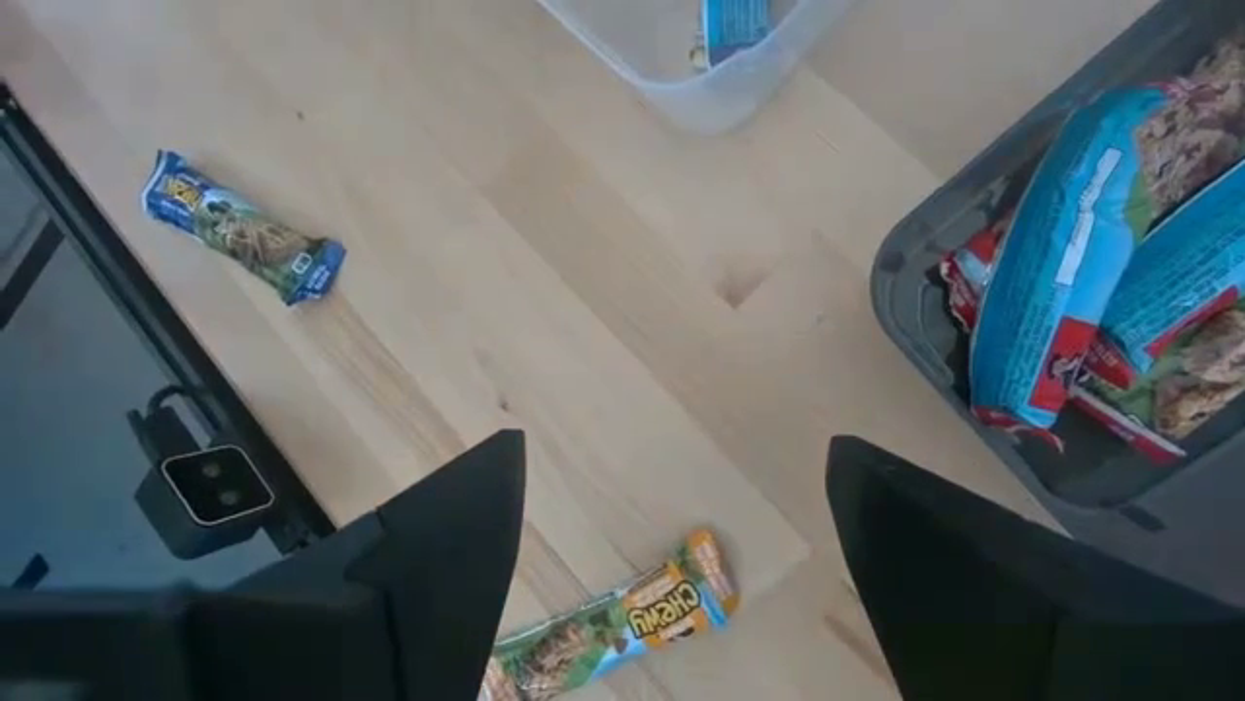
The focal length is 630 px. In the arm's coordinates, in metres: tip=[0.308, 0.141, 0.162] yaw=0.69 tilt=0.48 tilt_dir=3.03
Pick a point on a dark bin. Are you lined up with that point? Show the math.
Dark bin: pixel (1160, 515)
Going straight down, the gripper lands at: (781, 382)
Gap right in the picture ~ 0.130 m
Gap up in the picture ~ -0.042 m
Picture right, in the arm's axes = (cos(yaw), sin(yaw)) = (cos(0.69), sin(0.69)) = (0.771, 0.637)
Picture up, in the arm's axes = (-sin(yaw), cos(yaw)) = (-0.637, 0.771)
Move = gap right * picture right + gap up * picture up = 0.130 * (0.771, 0.637) + (-0.042) * (-0.637, 0.771) = (0.127, 0.050) m
Goal = tip + move = (0.308, 0.141) + (0.127, 0.050) = (0.435, 0.191) m
Distance to move = sqrt(0.127**2 + 0.050**2) = 0.136 m
Lined up (within 0.02 m)? 0.136 >= 0.02, so no
